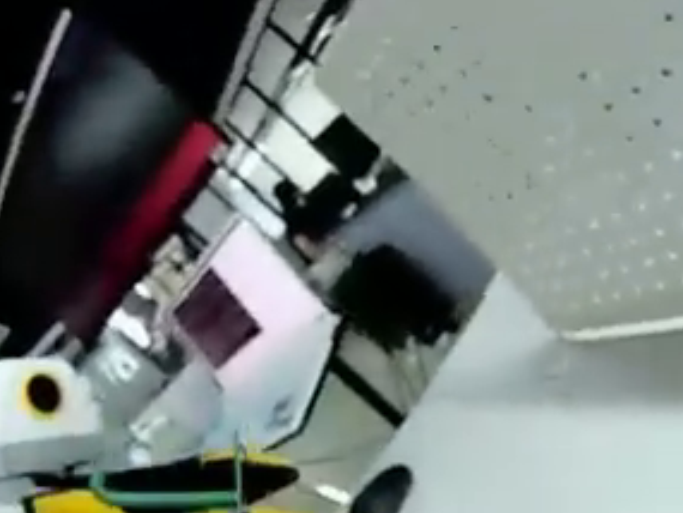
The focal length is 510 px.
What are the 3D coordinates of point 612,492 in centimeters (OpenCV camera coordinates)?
(21.1, 16.7, 31.0)

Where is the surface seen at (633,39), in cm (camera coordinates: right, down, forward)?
(17.8, -12.5, 24.4)

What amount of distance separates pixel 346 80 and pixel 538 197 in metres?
0.191

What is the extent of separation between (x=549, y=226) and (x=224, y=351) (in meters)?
0.733

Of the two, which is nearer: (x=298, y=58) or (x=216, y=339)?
(x=216, y=339)

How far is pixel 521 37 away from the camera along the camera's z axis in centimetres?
29.5

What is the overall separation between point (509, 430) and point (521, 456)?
0.046 m

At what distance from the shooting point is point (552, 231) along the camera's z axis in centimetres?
41.0

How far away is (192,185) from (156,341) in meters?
4.751

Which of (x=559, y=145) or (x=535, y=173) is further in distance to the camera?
(x=535, y=173)

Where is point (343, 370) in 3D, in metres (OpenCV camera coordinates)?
(0.008, 0.224, 0.991)

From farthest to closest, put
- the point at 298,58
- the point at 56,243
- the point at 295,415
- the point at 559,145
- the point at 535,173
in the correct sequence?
the point at 298,58 > the point at 56,243 > the point at 295,415 > the point at 535,173 > the point at 559,145

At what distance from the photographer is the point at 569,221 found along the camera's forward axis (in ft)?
1.275

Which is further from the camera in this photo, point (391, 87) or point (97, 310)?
point (97, 310)

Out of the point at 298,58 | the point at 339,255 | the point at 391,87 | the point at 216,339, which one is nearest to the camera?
the point at 391,87

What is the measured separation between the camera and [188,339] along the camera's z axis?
1.015 meters

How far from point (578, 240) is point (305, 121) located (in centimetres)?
531.7

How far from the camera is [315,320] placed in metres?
0.859

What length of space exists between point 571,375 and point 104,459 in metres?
0.419

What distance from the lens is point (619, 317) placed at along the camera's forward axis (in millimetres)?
424

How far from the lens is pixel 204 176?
0.705 metres

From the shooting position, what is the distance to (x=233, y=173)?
639.8 centimetres

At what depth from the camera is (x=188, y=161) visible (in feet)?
2.276
